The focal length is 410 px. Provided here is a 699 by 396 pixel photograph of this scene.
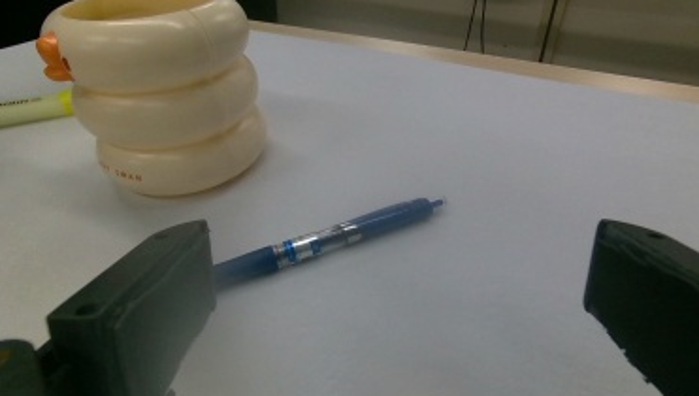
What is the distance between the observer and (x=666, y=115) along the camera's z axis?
0.301 m

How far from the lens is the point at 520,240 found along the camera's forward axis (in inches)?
8.08

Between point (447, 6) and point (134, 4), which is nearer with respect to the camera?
point (134, 4)

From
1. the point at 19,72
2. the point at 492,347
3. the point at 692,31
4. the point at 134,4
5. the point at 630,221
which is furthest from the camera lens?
the point at 692,31

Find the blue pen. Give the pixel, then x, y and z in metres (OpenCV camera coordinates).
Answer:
[340, 238], at (-0.004, 0.020, 0.202)

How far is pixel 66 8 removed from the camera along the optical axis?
21.9 cm

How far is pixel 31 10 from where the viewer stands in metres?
0.777

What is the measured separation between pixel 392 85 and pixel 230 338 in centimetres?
26.6

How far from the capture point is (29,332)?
0.570ft

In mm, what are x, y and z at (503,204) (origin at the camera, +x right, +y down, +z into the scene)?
(87, 4, 228)

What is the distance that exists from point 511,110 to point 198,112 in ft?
0.756

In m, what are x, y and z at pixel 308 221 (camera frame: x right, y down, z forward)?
(-0.022, 0.013, 0.223)

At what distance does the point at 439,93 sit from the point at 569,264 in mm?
201

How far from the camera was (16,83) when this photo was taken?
0.404 metres

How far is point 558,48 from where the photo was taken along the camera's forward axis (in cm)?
133.0

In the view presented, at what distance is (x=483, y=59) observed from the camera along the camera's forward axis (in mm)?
474

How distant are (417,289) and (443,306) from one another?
0.014 metres

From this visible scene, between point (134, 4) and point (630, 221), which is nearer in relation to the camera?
point (630, 221)
